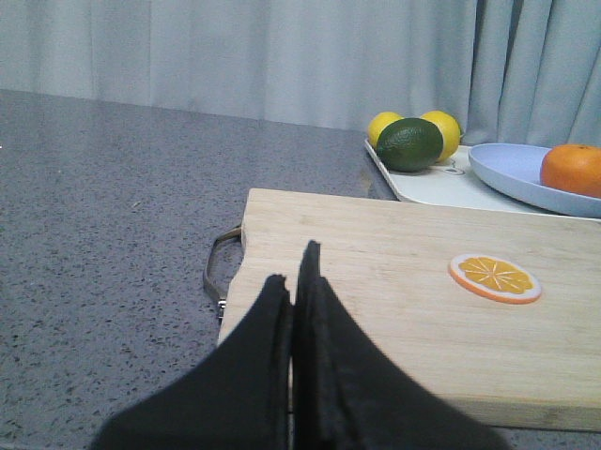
Between the point at (6, 287) and the point at (448, 172), the one lying at greater depth is the point at (448, 172).
Looking at the point at (483, 223) and the point at (564, 178), what sits nearer the lens is the point at (483, 223).
Seen from the camera, the point at (448, 42) lies at a depth of 71.6 cm.
Measured from the camera, the point at (110, 423) is 5.7 cm away.
Going straight from the point at (509, 220) to the point at (448, 172) covers 18.2 cm.
